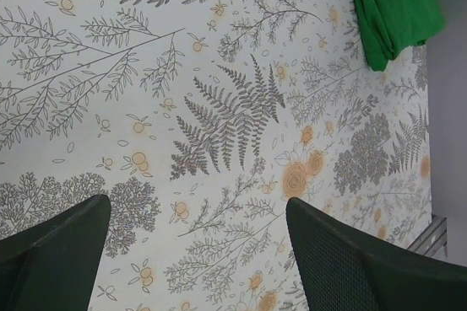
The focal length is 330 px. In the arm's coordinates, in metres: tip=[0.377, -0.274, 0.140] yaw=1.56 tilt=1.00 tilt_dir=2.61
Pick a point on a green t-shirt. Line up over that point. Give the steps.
Green t-shirt: pixel (399, 16)
Where the gripper would land: (99, 179)
Offset right in the picture ≈ 0.395 m
Offset up in the picture ≈ 0.195 m
Picture right, in the arm's axes = (cos(yaw), sin(yaw)) = (cos(1.56), sin(1.56)) = (0.011, 1.000)
Picture up, in the arm's axes = (-sin(yaw), cos(yaw)) = (-1.000, 0.011)
Move = offset right × picture right + offset up × picture up = 0.395 × (0.011, 1.000) + 0.195 × (-1.000, 0.011) = (-0.191, 0.397) m
New position = tip + move = (0.377, -0.274) + (-0.191, 0.397) = (0.186, 0.123) m
Distance to move = √((-0.191)² + 0.397²) = 0.441 m
Lined up to begin with (within 0.02 m)? 0.441 ≥ 0.02, so no
